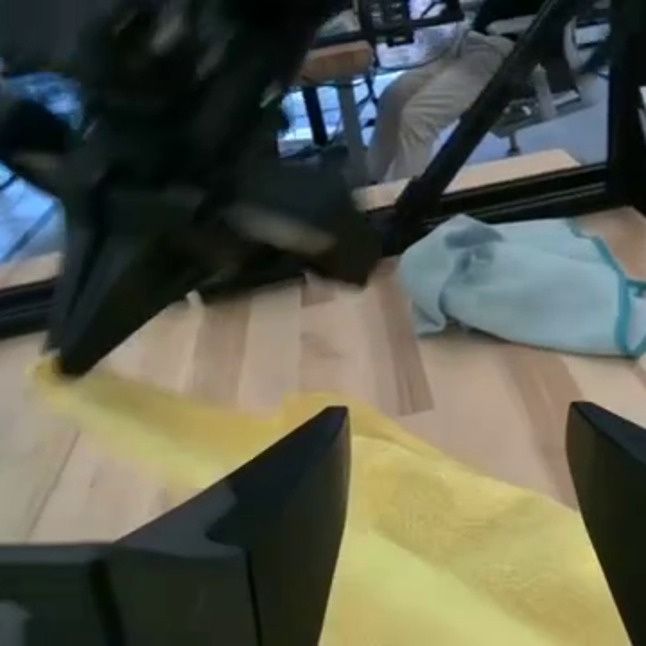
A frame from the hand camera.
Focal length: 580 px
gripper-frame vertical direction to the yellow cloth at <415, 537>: down
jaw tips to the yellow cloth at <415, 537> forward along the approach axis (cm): 14.1
